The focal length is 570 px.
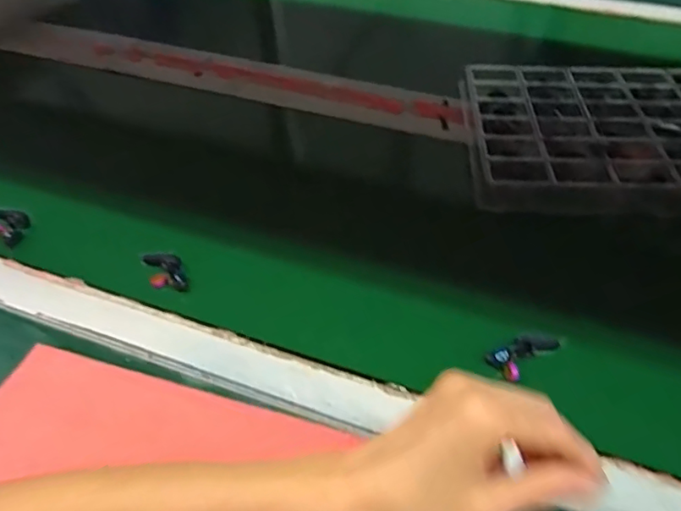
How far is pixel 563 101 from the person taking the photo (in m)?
0.603

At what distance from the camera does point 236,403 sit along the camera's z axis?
0.394m

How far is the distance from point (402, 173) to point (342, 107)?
74.7 cm

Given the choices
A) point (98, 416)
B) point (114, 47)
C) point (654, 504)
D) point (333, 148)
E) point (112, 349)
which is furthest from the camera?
point (333, 148)

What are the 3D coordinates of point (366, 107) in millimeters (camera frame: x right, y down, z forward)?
(30, -167, 646)

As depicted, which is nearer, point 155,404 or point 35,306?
point 155,404

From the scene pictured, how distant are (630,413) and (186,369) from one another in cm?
32.8

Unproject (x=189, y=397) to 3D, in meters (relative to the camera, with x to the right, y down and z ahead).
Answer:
(-0.102, 0.097, 0.399)

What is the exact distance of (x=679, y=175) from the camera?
51.3 centimetres

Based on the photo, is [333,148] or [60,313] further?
[333,148]

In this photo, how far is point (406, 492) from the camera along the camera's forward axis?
0.245m

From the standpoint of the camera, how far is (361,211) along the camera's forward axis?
142.0cm

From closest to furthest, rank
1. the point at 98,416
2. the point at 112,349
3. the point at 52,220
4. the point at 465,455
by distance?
the point at 465,455, the point at 98,416, the point at 112,349, the point at 52,220

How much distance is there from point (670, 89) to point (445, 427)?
1.819 feet

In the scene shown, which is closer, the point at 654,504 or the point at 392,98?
the point at 654,504

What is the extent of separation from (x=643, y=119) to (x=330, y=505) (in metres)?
0.514

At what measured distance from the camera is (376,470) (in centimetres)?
25.3

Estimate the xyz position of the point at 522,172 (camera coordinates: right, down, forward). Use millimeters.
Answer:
(169, -78, 523)

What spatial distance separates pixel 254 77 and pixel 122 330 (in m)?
0.384

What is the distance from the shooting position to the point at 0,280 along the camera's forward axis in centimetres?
49.4

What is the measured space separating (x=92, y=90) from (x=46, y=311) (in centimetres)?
76.2

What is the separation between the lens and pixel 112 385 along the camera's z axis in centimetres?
40.6

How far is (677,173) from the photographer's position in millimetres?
506
